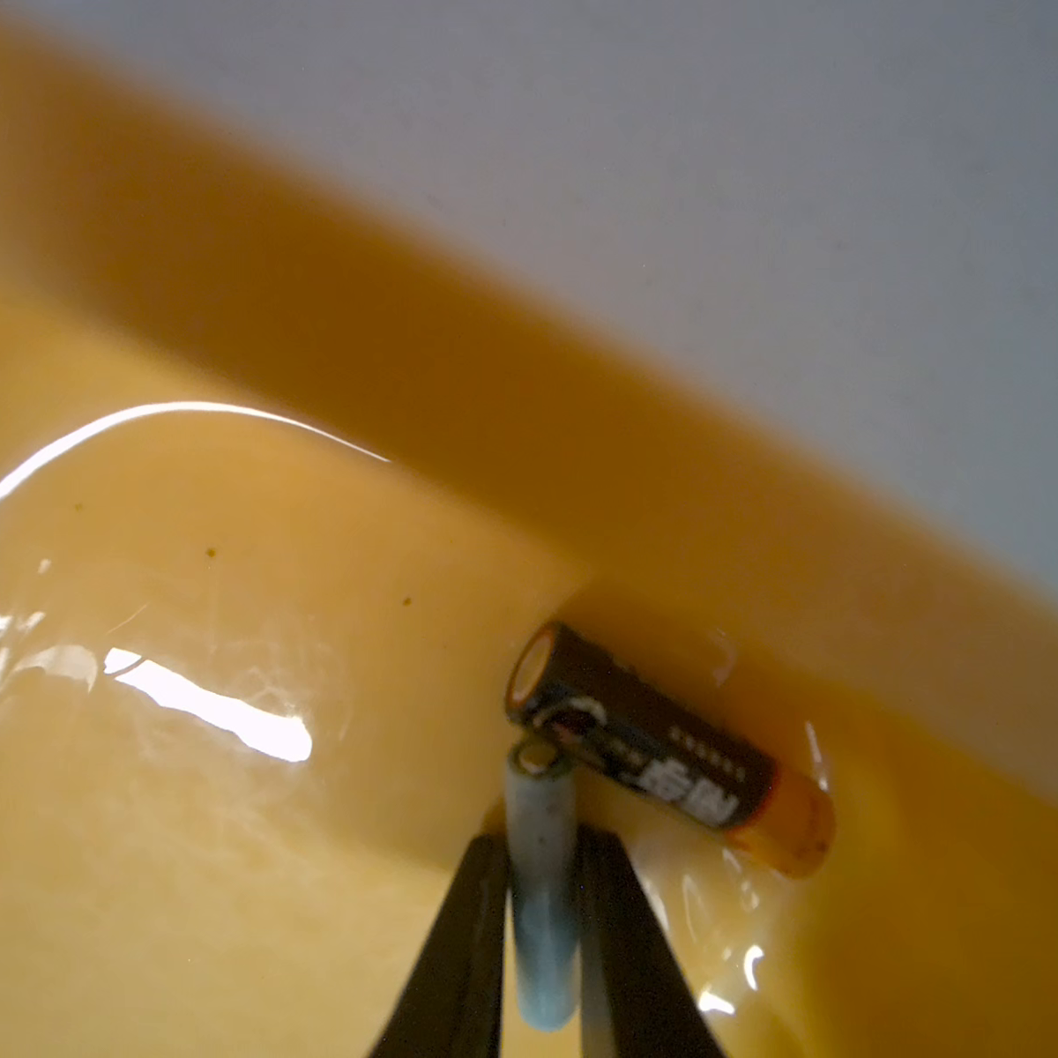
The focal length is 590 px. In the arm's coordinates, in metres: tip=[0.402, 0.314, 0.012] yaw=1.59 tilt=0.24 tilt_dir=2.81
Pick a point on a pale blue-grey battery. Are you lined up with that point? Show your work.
Pale blue-grey battery: pixel (544, 879)
Spot straight below the gripper: (535, 863)
Error right in the image ≈ 0.000 m
Error up in the image ≈ 0.006 m, ignoring height (the point only appears below the landing spot because of the viewpoint)
Image right, in the arm's axes = (cos(yaw), sin(yaw)) = (cos(1.59), sin(1.59)) = (-0.019, 1.000)
Image up, in the arm's axes = (-sin(yaw), cos(yaw)) = (-1.000, -0.019)
Move = error right × image right + error up × image up = 0.000 × (-0.019, 1.000) + 0.006 × (-1.000, -0.019) = (-0.006, 0.000) m
Target = tip + move = (0.402, 0.314) + (-0.006, 0.000) = (0.396, 0.314) m
Length of the move = √((-0.006)² + 0.000²) = 0.006 m
Lined up (within 0.02 m)? 0.006 < 0.02, so yes
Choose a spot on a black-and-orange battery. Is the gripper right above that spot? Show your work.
Black-and-orange battery: pixel (670, 752)
Spot straight below the gripper: (535, 863)
Error right in the image ≈ 0.017 m
Error up in the image ≈ 0.027 m
Image right, in the arm's axes = (cos(yaw), sin(yaw)) = (cos(1.59), sin(1.59)) = (-0.019, 1.000)
Image up, in the arm's axes = (-sin(yaw), cos(yaw)) = (-1.000, -0.019)
Move = error right × image right + error up × image up = 0.017 × (-0.019, 1.000) + 0.027 × (-1.000, -0.019) = (-0.027, 0.016) m
Target = tip + move = (0.402, 0.314) + (-0.027, 0.016) = (0.375, 0.330) m
Length of the move = √((-0.027)² + 0.016²) = 0.031 m
Lined up (within 0.02 m)? 0.031 ≥ 0.02, so no
